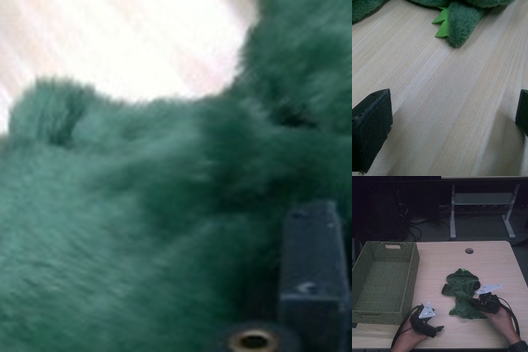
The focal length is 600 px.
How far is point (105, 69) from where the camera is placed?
0.181 m

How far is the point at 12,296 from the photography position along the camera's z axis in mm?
83

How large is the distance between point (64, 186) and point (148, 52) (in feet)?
0.325

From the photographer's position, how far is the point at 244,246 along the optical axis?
8.4 cm

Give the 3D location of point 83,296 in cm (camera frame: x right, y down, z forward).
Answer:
(-1.2, 1.6, 8.2)

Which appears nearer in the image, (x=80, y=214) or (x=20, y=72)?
(x=80, y=214)

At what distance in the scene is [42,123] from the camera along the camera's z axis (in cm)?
9.8

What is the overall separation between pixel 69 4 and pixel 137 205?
13.1cm

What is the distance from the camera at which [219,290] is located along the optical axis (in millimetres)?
82

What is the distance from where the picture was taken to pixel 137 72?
178 millimetres

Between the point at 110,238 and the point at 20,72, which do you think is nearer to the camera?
the point at 110,238

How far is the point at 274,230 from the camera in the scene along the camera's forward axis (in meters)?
0.087

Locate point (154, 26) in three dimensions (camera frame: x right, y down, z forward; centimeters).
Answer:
(-0.6, -4.5, 18.6)

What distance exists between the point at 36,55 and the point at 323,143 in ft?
0.393

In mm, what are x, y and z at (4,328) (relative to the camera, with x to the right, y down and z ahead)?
(-22, 20, 83)

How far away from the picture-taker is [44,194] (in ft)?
0.294

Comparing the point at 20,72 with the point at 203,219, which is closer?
the point at 203,219

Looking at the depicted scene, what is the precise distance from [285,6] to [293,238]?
0.057 metres

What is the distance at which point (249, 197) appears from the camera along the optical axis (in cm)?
8.9
